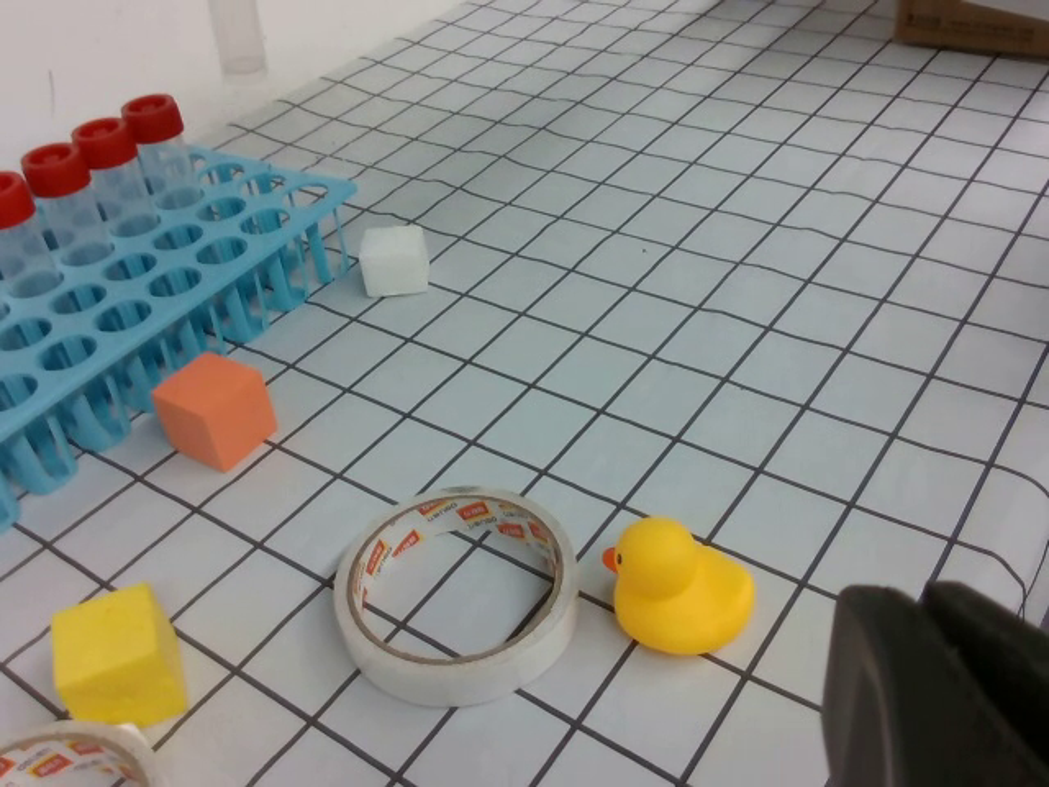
**What are the coordinates, in centimetres, of the tape roll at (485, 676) in a camera-centered frame with axes x right, y up, z backward?**
(-1.5, -9.5, -34.8)

**Where would the yellow duck be in the camera's coordinate system (x right, y up, z backward)? Give x, y, z in centimetres.**
(5.5, -7.0, -35.8)

